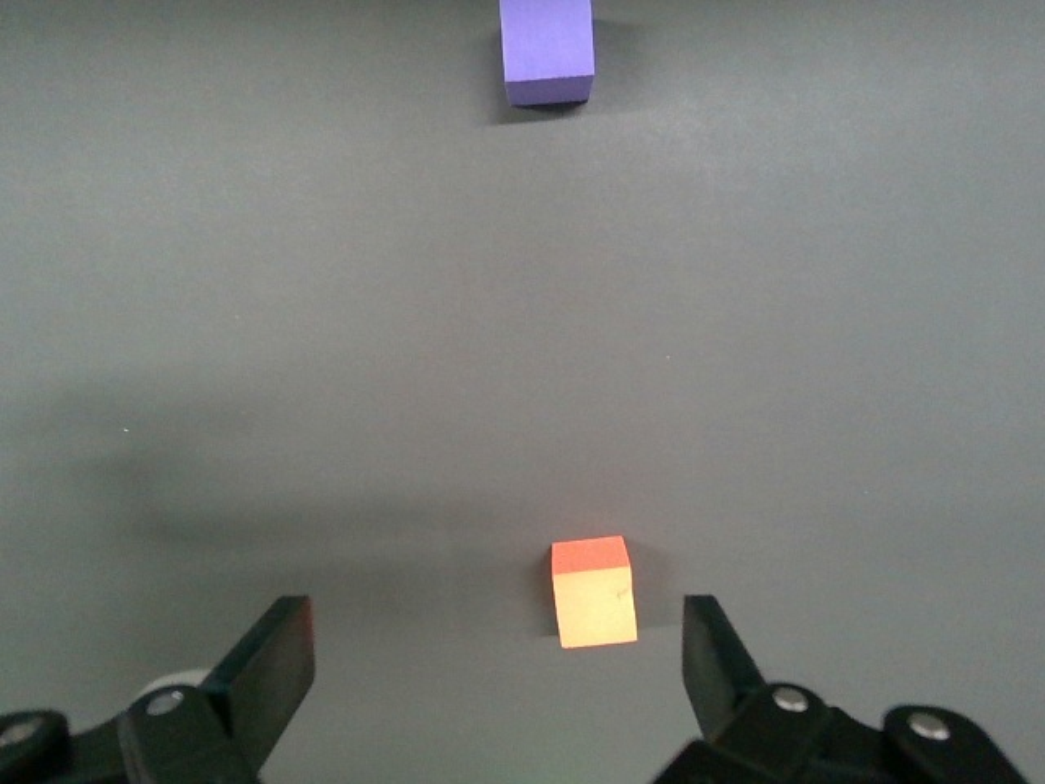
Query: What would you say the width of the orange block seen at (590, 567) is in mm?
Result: 58 mm
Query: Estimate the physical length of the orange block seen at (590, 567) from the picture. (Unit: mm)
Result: 83 mm
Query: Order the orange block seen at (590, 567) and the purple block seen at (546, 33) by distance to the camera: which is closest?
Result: The purple block
